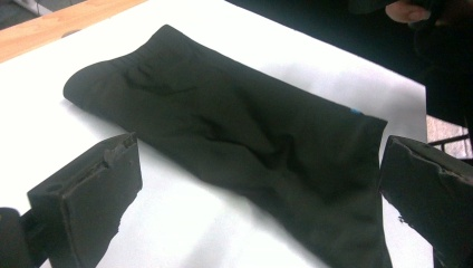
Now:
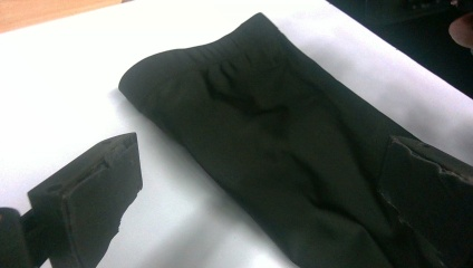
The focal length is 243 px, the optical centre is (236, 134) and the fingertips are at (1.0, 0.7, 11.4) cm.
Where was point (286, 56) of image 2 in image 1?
[192, 52]
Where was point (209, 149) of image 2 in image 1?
[136, 122]
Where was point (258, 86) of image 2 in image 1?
[170, 76]
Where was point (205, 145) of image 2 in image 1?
[133, 120]
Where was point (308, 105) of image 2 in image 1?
[211, 82]
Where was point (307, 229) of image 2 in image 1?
[205, 157]
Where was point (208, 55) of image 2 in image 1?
[127, 61]
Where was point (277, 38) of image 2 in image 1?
[183, 40]
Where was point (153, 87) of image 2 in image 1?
[86, 89]
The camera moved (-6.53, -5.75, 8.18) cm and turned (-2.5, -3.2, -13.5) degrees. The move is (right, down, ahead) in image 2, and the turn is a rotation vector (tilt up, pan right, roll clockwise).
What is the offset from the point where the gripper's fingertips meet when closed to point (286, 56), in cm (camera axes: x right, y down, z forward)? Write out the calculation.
Match in image 1: (192, 52)
Lens distortion: small
With the camera's turn undone = (192, 52) rotated by (2.5, 3.2, 13.5) degrees = (227, 34)
Parallax in x = 227 − 286 = -59 px
Pixels from centre = 227 − 236 = -9 px
Depth = (focal length × move right − pixels from centre × move ahead) ÷ parallax = (243 × (-6.53) − (-9) × 8.18) ÷ (-59) = (-1586.79 − (-73.62)) ÷ (-59) = -1513.17 ÷ (-59) = 25.6 cm
Right of the camera = (x − centre x) × depth ÷ focal length = (286 − 236) × 25.6 ÷ 243 = 5.3 cm
Down from the camera = (y − centre y) × depth ÷ focal length = (56 − 134) × 25.6 ÷ 243 = -8.2 cm
Offset = (right, down, depth) − fingertips = (5.3, -8.2, 25.6) − (1.0, 0.7, 11.4) = (4.3, -8.9, 14.2) cm
Would the fingertips close on that exact spot? no
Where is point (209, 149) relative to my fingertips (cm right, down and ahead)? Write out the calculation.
Match in image 1: (136, 122)
Lens distortion: small
With the camera's turn undone = (136, 122) rotated by (2.5, 3.2, 13.5) degrees = (158, 91)
Parallax in y = 91 − 149 = -58 px
Pixels from centre = 91 − 134 = -43 px
Depth = (focal length × move down − pixels from centre × move ahead) ÷ parallax = (243 × (-5.75) − (-43) × 8.18) ÷ (-58) = (-1397.25 − (-351.74)) ÷ (-58) = -1045.51 ÷ (-58) = 18.0 cm
Right of the camera = (x − centre x) × depth ÷ focal length = (209 − 236) × 18.0 ÷ 243 = -2.0 cm
Down from the camera = (y − centre y) × depth ÷ focal length = (149 − 134) × 18.0 ÷ 243 = 1.1 cm
Offset = (right, down, depth) − fingertips = (-2.0, 1.1, 18.0) − (1.0, 0.7, 11.4) = (-3.0, 0.4, 6.6) cm
Would the fingertips close on that exact spot? no
